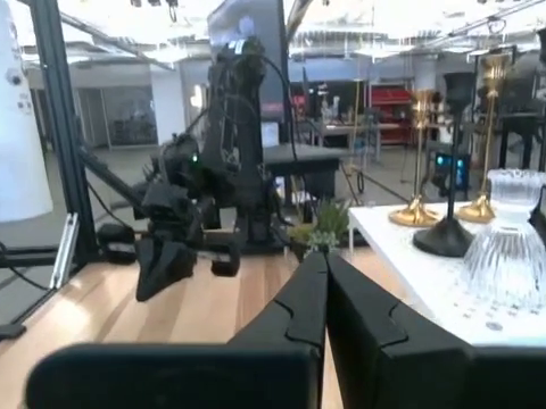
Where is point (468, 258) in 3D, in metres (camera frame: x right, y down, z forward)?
(0.162, 0.045, 0.298)

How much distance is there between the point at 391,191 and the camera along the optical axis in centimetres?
402.6

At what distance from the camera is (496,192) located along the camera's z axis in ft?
0.882

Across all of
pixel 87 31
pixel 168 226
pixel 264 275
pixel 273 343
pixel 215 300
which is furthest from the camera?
pixel 87 31

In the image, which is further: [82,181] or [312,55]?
[312,55]

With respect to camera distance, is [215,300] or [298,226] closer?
[215,300]

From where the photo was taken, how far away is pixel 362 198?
395.1 centimetres

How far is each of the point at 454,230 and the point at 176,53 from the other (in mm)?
4405

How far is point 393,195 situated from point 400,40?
1.971 meters

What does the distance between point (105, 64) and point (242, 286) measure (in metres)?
4.270

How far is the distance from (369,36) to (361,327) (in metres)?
4.912

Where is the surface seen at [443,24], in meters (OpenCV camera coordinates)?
(2.062, -2.187, 4.366)

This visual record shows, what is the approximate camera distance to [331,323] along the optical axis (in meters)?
0.088

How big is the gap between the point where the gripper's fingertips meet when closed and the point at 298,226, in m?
0.599

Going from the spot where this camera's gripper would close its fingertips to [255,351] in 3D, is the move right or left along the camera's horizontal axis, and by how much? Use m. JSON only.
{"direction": "left", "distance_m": 0.018}

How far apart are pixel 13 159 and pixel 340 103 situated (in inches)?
136.98

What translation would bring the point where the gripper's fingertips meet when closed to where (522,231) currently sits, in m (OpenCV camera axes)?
(0.168, 0.001, 0.154)

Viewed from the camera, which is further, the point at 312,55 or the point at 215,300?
the point at 312,55

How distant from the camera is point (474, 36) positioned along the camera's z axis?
4255 mm

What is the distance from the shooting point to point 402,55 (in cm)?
443.3

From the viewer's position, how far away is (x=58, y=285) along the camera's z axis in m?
0.669

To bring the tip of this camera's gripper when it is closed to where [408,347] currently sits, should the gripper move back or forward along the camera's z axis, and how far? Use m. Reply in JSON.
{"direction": "back", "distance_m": 0.052}

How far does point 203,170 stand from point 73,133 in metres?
0.322

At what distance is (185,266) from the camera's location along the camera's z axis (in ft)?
1.581

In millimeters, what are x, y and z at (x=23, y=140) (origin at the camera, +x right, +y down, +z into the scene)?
(-2348, -604, 3592)

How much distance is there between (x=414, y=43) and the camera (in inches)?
173.40

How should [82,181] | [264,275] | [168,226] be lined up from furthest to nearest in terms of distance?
[82,181] > [264,275] > [168,226]
